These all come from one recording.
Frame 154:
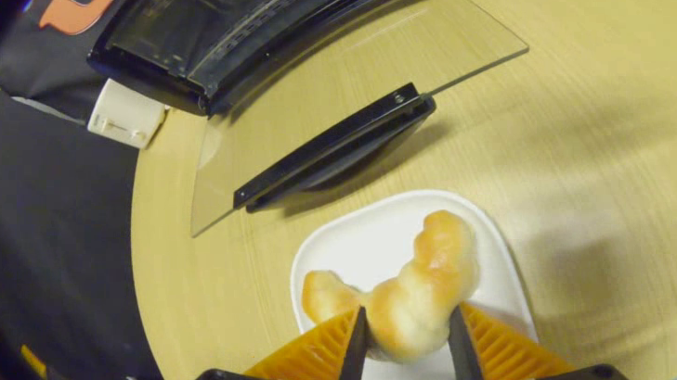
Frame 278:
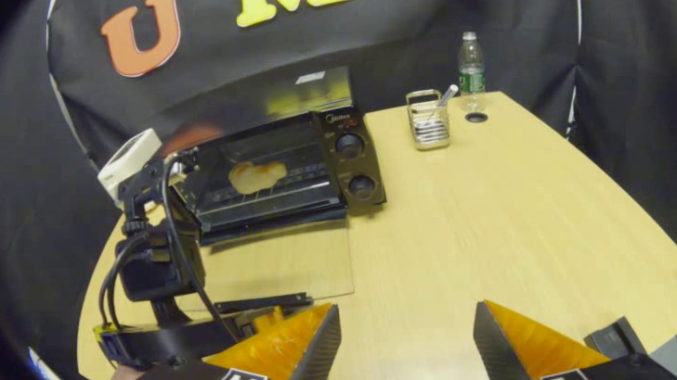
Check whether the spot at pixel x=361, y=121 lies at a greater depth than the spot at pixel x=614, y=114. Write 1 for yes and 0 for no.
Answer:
0
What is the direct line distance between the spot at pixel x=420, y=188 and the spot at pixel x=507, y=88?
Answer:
64.5cm.
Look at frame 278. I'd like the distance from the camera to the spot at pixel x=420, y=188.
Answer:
49.1cm.
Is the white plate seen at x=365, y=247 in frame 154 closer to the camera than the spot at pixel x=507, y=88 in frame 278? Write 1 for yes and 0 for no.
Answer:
1
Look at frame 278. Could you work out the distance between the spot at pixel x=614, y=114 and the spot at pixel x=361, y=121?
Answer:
90.4cm.
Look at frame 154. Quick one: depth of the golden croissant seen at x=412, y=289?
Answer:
12.6cm.
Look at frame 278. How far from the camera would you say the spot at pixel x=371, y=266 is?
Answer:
38.8cm.
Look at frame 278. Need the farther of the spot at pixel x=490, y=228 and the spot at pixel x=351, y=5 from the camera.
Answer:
The spot at pixel x=351, y=5.
